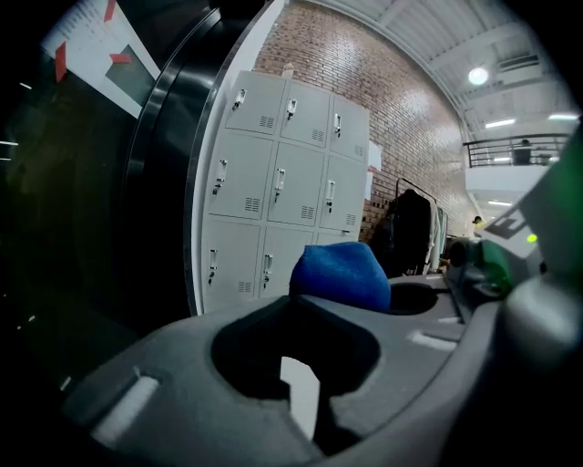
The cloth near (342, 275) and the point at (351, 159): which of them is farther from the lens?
The point at (351, 159)
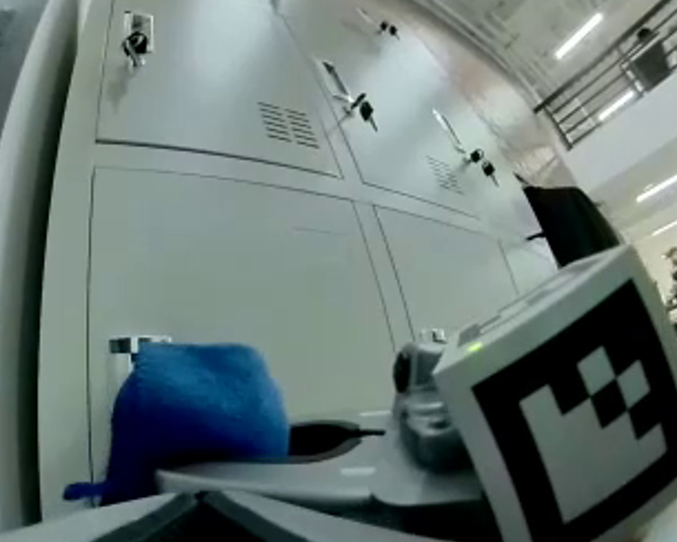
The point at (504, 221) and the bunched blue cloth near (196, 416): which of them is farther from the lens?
The point at (504, 221)
